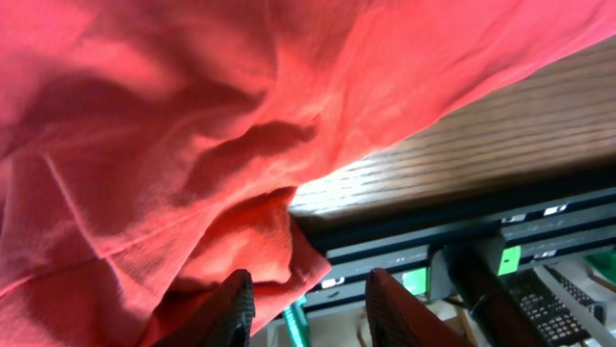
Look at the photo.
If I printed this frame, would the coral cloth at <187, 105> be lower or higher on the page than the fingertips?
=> In the frame, the coral cloth at <187, 105> appears higher than the fingertips.
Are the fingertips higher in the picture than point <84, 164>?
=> No.
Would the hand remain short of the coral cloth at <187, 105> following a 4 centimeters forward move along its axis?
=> Yes
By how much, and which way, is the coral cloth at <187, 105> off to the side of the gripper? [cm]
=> Estimate: 5.3 centimeters left.
